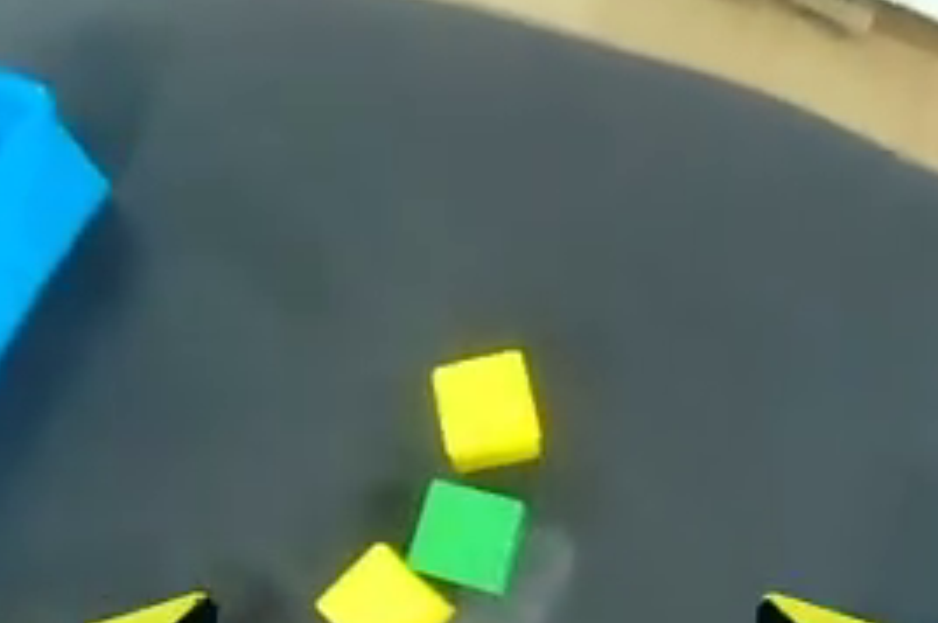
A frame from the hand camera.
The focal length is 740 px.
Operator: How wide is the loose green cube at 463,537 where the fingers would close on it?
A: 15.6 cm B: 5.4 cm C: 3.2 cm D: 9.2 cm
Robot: C
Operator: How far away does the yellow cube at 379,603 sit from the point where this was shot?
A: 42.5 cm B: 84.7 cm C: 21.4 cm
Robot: C
